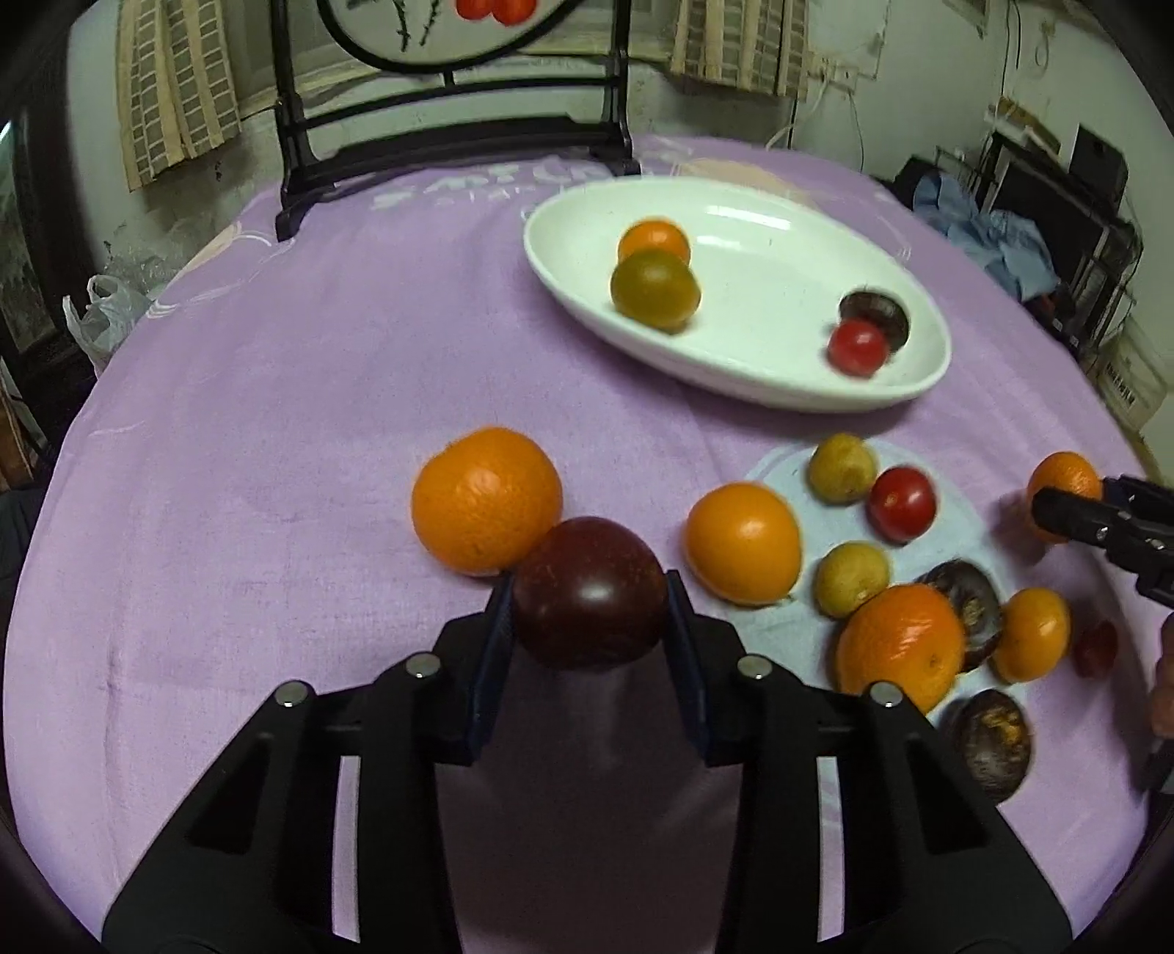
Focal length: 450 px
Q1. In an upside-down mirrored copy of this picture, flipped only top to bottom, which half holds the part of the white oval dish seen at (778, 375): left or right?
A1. right

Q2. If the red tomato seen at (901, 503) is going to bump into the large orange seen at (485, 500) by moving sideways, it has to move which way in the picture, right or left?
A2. left

